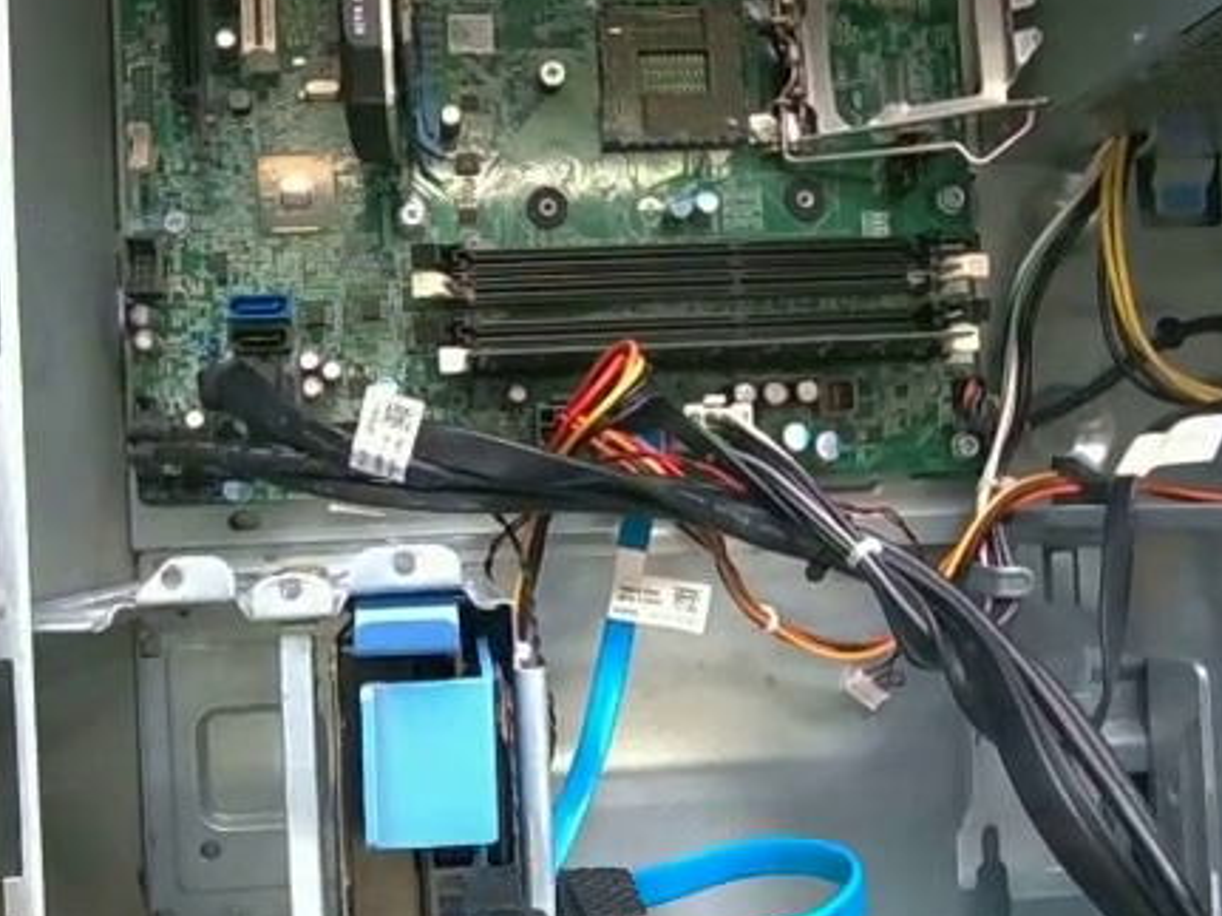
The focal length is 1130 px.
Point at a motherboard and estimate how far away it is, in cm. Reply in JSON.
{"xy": [460, 63], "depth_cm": 32.2}
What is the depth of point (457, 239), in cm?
32.0
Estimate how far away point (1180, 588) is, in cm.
24.4
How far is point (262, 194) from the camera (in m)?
0.32
